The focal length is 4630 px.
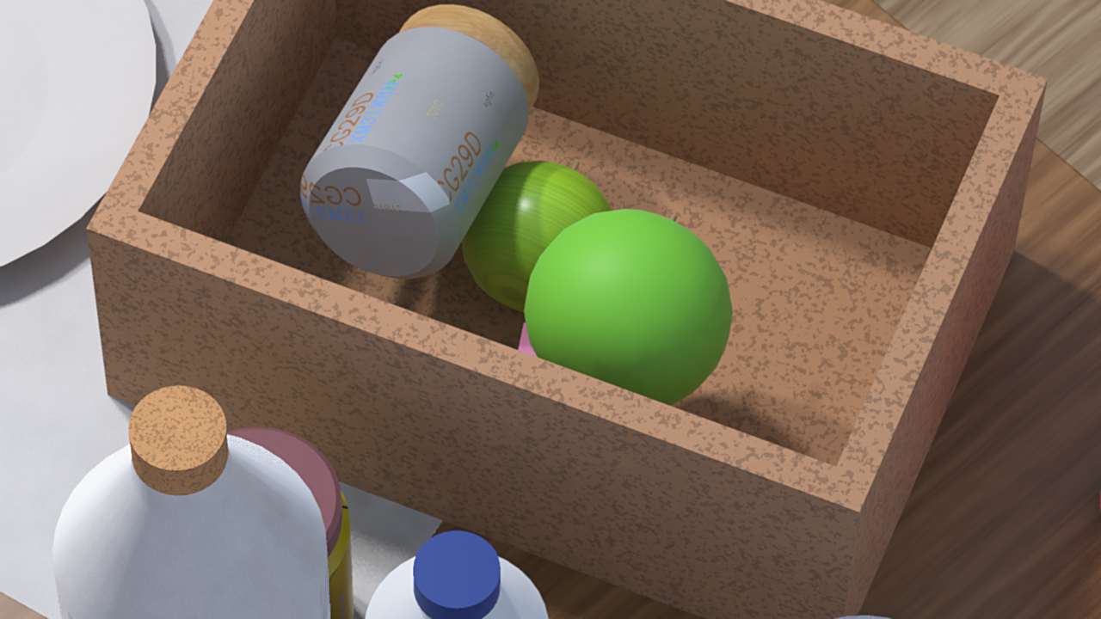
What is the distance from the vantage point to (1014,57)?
2.840m

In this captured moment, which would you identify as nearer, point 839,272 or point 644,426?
point 644,426

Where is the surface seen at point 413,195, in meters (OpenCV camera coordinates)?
(-0.051, -0.042, 1.708)

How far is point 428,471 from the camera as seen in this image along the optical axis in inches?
68.10

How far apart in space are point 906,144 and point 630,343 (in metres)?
0.159

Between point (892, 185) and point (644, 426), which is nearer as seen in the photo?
point (644, 426)

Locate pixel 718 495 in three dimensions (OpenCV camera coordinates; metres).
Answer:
(0.060, 0.067, 1.656)

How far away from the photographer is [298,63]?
182.7cm

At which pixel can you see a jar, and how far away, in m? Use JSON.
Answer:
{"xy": [421, 143], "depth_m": 1.713}

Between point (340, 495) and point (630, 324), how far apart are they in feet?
0.407

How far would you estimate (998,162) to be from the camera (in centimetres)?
170.3

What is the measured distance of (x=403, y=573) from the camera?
63.67 inches

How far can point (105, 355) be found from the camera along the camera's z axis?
1.757 meters

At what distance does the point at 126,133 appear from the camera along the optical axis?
182.7cm

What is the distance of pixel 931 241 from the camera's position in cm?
181.8

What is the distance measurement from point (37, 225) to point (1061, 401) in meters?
0.404

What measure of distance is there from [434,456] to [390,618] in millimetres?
124
